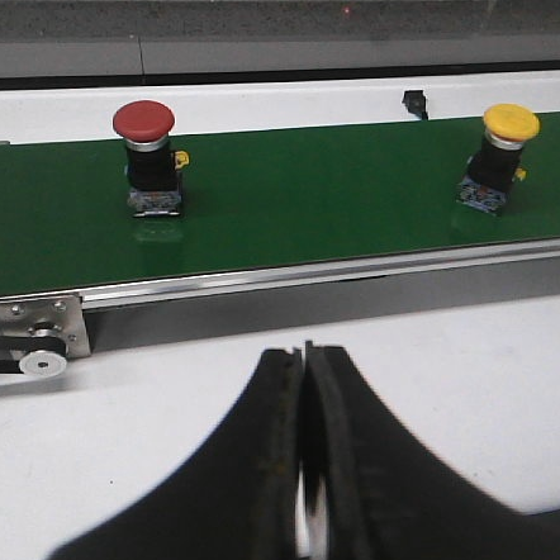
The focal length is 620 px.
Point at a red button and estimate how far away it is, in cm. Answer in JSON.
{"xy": [142, 120], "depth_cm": 38.3}
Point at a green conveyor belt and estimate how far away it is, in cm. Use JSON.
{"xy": [10, 219], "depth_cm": 42.1}
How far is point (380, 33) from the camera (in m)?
0.666
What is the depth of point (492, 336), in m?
0.470
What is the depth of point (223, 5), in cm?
60.9
